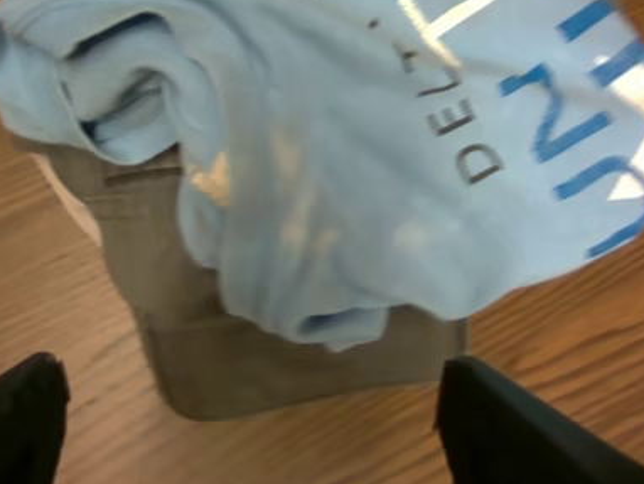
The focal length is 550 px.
> I'm trying to aim at the light blue T-shirt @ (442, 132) — tell me the sideways and up/down shift. Give it in inches. Leave out the unit. Use signs: + is right and up.
[+2.6, +0.3]
> remaining TCP advance to the light blue T-shirt (inches)? Leave out the unit.
4.2
